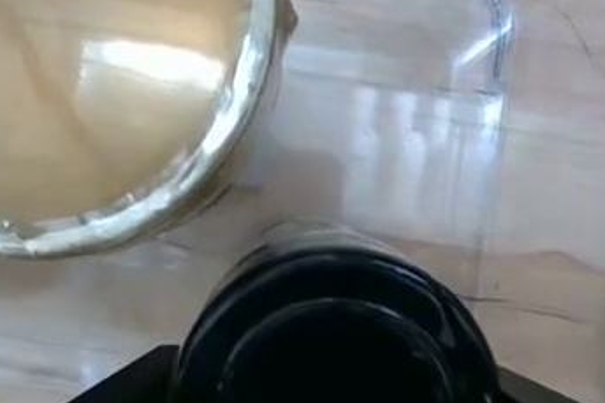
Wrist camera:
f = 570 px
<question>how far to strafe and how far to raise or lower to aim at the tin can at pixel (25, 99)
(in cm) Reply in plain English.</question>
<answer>Needs 3.8 cm left and 5.2 cm up to point at the tin can at pixel (25, 99).</answer>
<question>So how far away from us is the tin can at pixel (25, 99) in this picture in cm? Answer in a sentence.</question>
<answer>It's 6.7 cm away.</answer>
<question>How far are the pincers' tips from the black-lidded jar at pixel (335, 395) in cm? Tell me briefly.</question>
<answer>About 3.2 cm straight-line.</answer>
